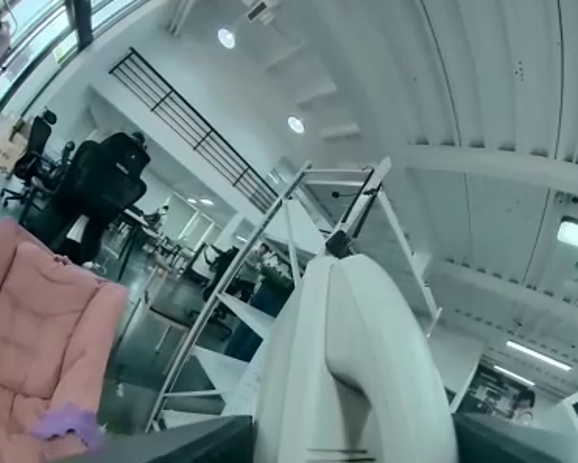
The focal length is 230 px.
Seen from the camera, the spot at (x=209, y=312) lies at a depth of 128.3 cm.
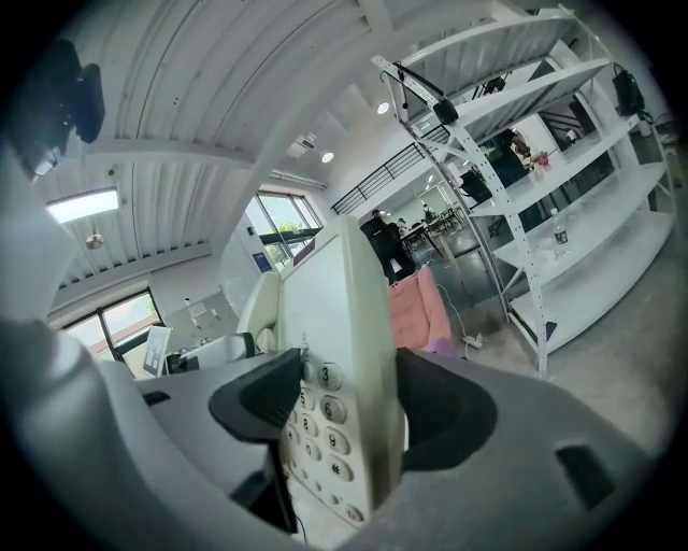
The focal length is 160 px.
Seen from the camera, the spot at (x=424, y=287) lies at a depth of 104.4 cm.
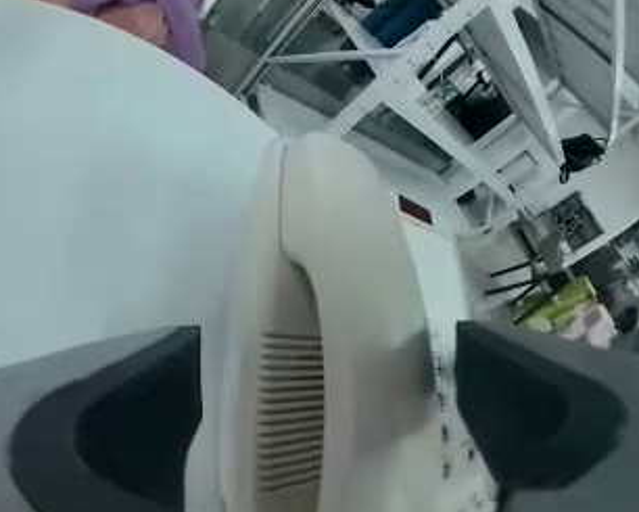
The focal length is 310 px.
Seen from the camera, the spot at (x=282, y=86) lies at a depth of 127.1 cm.
